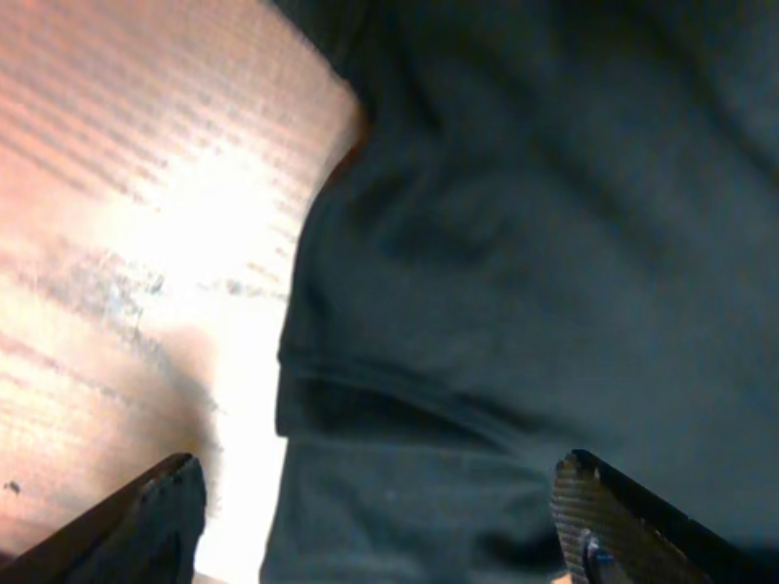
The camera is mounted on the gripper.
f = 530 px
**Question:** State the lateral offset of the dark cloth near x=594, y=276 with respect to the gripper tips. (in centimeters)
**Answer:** 8.4 centimeters to the right

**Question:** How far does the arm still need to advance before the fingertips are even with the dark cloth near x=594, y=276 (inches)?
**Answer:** 4.6 inches

